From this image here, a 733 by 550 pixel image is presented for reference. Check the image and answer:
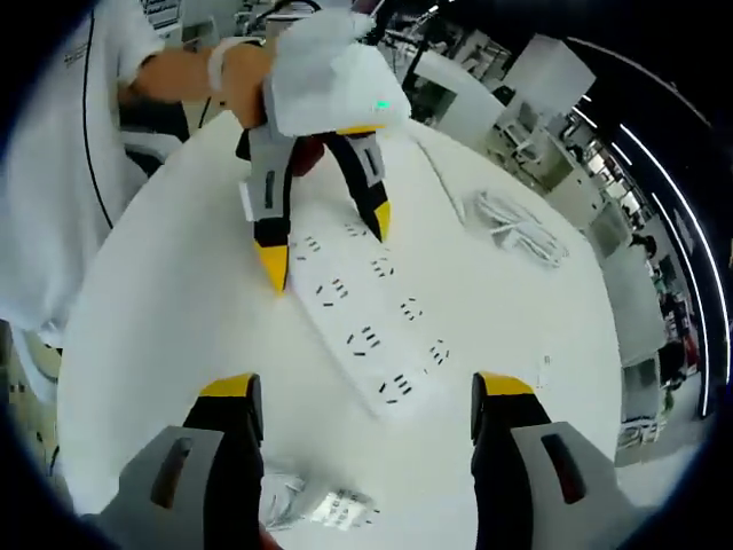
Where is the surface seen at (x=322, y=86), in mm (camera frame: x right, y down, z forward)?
(-20, -87, 85)

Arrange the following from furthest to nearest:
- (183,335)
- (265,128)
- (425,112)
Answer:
(425,112) → (183,335) → (265,128)

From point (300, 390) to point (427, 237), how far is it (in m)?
0.216

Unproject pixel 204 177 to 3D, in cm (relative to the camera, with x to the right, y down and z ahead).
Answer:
(-19.0, -11.4, 22.0)

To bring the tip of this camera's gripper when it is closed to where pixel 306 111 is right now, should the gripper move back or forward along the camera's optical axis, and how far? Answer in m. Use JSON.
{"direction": "back", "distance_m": 0.033}

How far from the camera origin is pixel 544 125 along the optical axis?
1.924m

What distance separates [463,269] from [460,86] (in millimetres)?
1878

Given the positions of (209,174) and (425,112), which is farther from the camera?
(425,112)

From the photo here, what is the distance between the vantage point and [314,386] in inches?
6.67

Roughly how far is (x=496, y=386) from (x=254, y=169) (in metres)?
0.174

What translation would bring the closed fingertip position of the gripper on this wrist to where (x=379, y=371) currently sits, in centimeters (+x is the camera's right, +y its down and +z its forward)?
(-0.2, 1.5, 3.8)

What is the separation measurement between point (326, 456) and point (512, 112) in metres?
3.639

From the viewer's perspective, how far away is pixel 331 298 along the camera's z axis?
18.1 centimetres

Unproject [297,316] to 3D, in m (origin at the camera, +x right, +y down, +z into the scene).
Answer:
(-0.057, 0.035, 0.191)

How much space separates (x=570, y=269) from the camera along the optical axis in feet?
1.386

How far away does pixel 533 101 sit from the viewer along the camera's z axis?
214.9cm

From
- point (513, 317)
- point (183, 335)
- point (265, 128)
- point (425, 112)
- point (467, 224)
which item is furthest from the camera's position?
point (425, 112)

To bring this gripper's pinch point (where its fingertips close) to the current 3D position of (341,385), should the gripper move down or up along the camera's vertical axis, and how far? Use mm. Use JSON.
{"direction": "down", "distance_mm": 32}

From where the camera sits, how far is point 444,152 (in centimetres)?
41.9

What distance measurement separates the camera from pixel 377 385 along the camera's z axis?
6.39 inches

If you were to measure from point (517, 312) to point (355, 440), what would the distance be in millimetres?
260

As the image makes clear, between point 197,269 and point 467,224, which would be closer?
point 197,269

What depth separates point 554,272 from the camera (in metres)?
0.377

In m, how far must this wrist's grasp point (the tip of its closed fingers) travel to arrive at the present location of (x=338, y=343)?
0.055

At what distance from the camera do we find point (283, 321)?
18.5 cm

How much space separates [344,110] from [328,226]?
0.120m

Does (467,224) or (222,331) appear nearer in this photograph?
(222,331)
